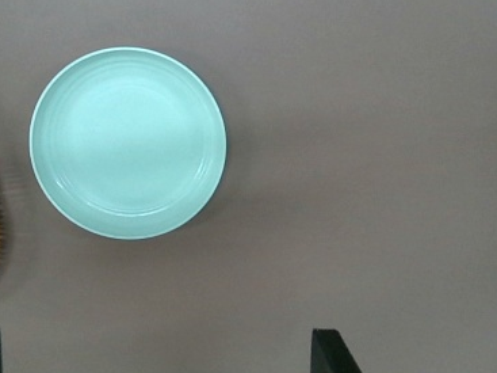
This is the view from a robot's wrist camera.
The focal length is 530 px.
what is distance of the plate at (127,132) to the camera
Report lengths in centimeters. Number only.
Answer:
54.6
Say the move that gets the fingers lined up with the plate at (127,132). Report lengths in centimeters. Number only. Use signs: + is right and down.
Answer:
-5.6, -3.8
